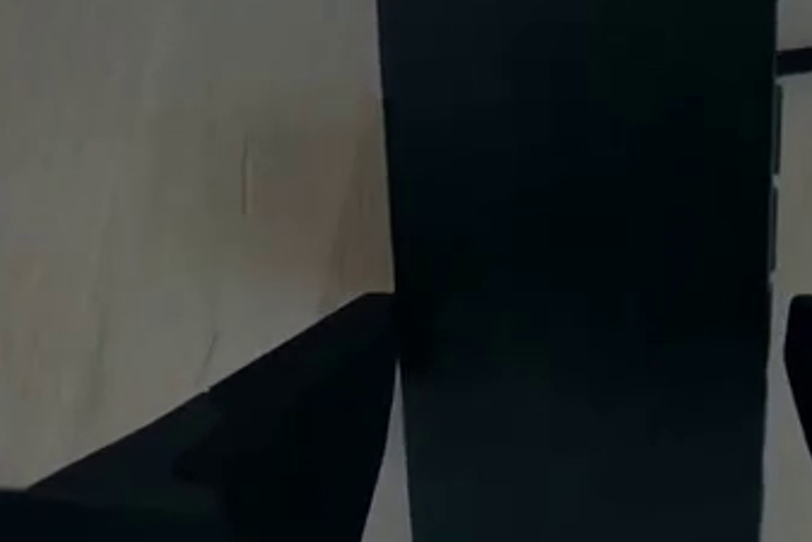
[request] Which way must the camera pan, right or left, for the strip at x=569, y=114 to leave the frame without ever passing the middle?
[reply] Left.
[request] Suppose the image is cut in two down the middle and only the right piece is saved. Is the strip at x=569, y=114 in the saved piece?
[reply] Yes.
